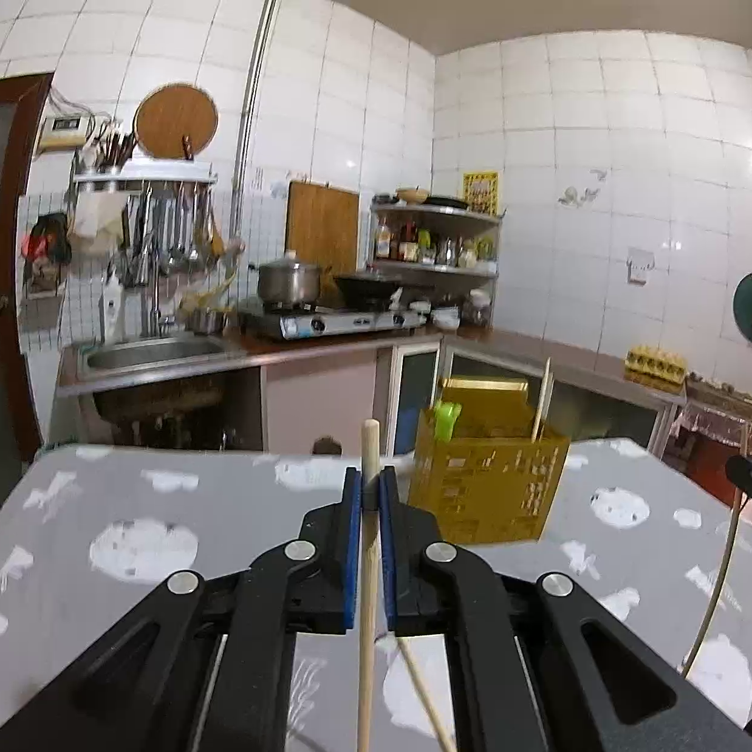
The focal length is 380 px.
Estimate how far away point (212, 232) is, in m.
1.351
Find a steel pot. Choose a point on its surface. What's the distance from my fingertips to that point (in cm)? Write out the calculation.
Where the fingertips would meet: pixel (368, 485), depth ≈ 13.1 cm
Steel pot: pixel (285, 280), depth ≈ 131.4 cm
Ahead = object depth - fingertip depth = 131.4 - 13.1 = 118.3 cm
Right of the fingertips ≈ -30.3 cm
Down from the fingertips ≈ -42.4 cm
Total distance = √(ahead² + right² + down²) = √(118.3² + (-30.3)² + (-42.4)²) = 129.3 cm
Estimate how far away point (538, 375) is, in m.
1.402
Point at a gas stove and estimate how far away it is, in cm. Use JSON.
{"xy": [272, 322], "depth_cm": 124.2}
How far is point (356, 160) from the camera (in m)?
1.791
